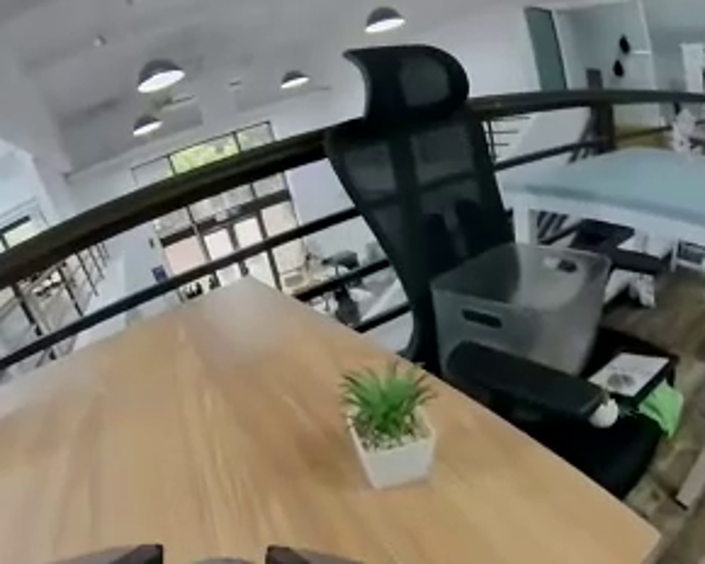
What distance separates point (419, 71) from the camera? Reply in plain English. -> Point (419, 71) is at a depth of 84.0 cm.
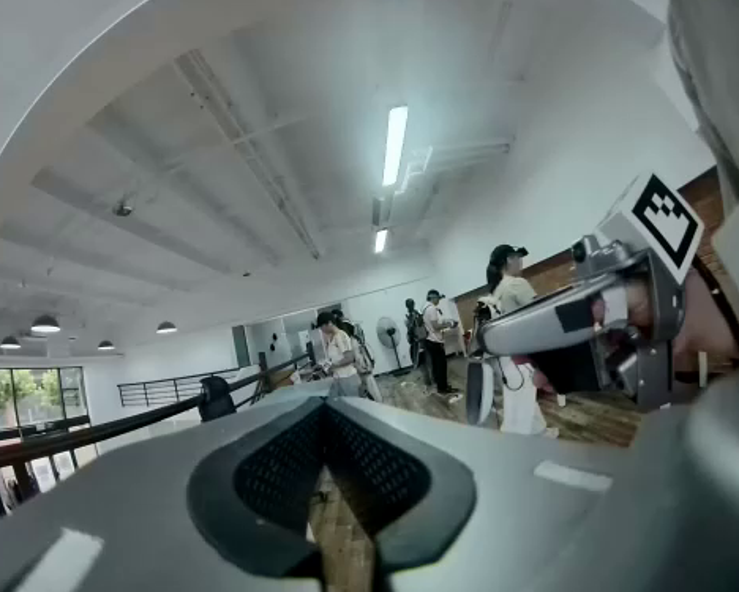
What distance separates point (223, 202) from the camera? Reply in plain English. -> Point (223, 202) is at a depth of 325.2 cm.
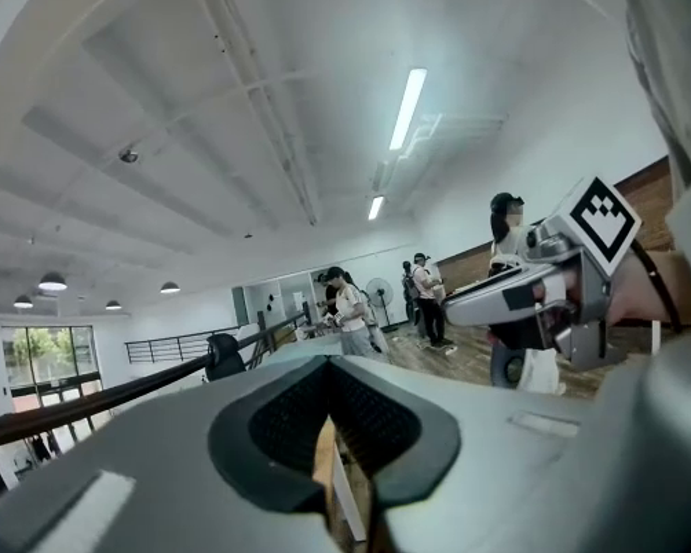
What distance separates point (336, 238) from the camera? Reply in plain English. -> Point (336, 238) is at a depth of 612.7 cm.
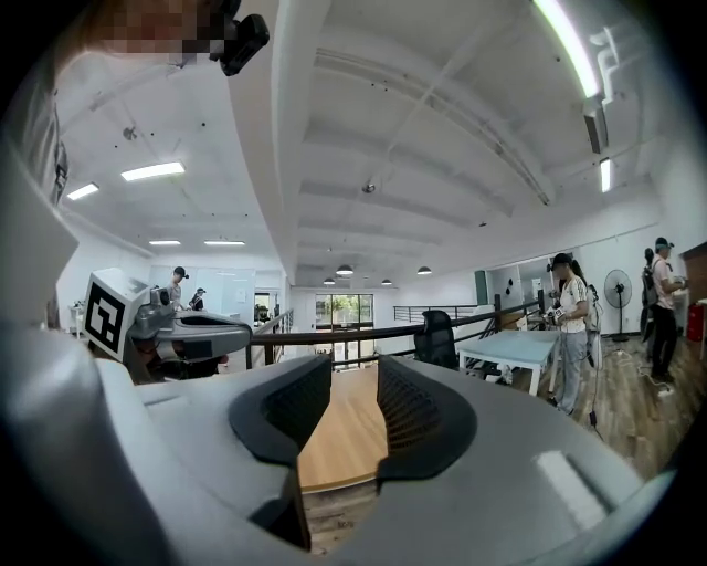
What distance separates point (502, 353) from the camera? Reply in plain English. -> Point (502, 353) is at a depth of 108.4 cm.
